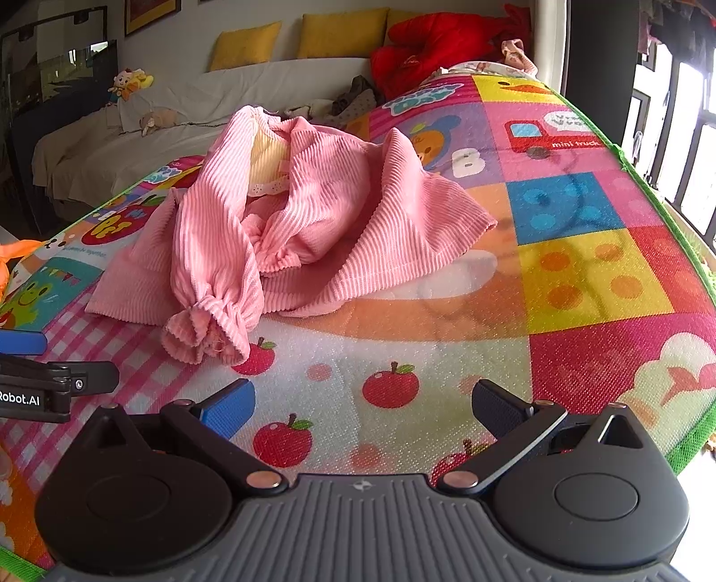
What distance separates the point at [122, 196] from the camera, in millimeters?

658 mm

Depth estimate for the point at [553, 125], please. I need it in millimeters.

325 mm

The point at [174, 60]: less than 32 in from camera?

No

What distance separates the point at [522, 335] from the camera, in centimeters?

17.8 cm

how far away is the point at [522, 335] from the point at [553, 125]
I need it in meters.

0.320 m

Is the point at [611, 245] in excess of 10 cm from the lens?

Yes

